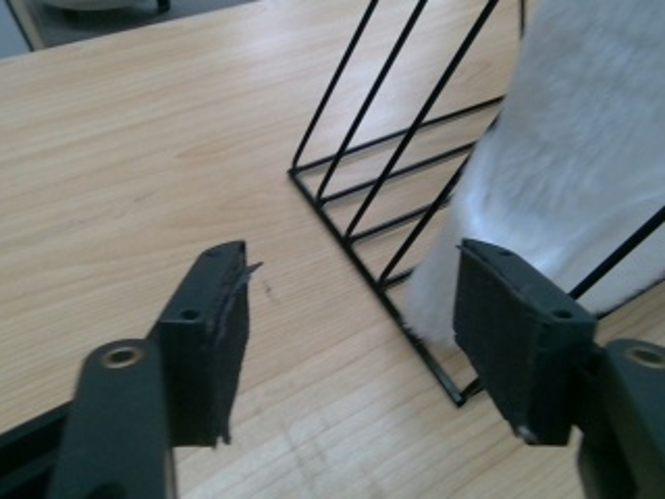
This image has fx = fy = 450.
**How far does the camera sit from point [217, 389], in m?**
0.075 metres

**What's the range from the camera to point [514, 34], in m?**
0.399 metres

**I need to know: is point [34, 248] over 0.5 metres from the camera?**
no

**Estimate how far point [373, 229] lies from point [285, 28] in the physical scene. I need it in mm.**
239 millimetres

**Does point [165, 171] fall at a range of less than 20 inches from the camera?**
yes

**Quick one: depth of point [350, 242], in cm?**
24.1 centimetres

